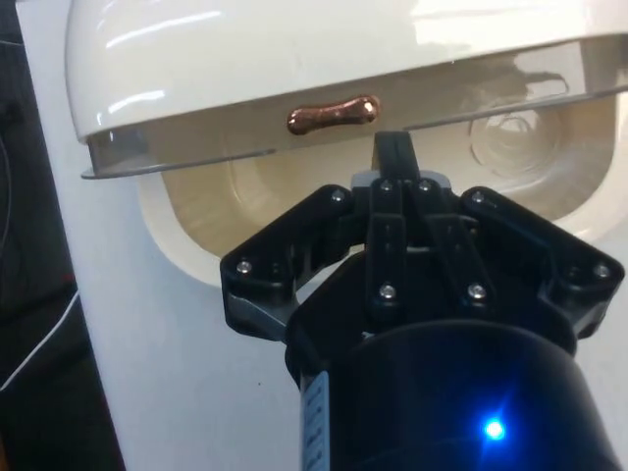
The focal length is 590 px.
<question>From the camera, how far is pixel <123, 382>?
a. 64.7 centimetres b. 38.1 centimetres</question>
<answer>a</answer>
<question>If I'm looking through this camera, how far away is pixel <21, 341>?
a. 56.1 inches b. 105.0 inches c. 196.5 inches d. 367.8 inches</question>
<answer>a</answer>
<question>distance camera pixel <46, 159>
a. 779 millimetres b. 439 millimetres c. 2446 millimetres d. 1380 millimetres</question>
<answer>d</answer>
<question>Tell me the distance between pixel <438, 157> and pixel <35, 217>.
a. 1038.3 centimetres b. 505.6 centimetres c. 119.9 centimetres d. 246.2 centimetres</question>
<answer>c</answer>
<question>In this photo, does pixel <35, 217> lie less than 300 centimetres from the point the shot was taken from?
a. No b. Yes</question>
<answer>b</answer>
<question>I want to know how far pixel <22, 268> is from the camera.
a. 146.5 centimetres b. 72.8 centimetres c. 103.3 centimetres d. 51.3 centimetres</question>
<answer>a</answer>
